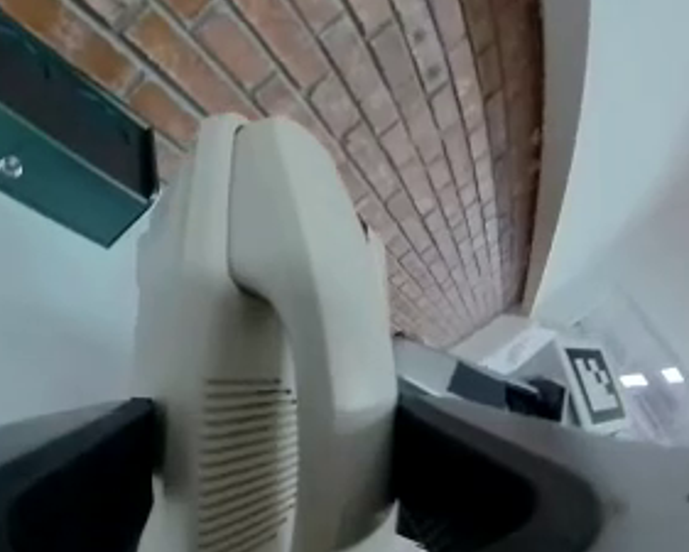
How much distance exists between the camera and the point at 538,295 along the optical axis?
208.6cm

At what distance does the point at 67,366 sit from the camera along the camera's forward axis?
22.1 centimetres

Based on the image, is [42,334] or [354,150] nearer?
[42,334]

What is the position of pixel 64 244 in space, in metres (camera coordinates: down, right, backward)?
(-0.022, -0.243, -0.269)

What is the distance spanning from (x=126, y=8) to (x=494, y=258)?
156.7 centimetres

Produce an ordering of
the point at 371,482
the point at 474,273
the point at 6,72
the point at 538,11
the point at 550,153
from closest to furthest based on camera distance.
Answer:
the point at 371,482
the point at 6,72
the point at 538,11
the point at 550,153
the point at 474,273

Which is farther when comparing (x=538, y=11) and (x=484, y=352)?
(x=484, y=352)

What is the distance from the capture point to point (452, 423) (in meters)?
0.073

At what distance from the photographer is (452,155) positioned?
812mm

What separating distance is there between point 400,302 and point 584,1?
1.102 metres

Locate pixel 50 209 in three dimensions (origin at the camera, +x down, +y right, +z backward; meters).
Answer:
(-0.051, -0.252, -0.254)

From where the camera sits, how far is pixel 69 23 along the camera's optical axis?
0.850ft

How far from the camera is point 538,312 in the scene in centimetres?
275.7

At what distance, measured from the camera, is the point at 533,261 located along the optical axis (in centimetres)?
172.5

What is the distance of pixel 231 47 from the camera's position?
0.381 metres

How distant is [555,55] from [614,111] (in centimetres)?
29.8

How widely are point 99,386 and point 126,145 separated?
0.777 feet
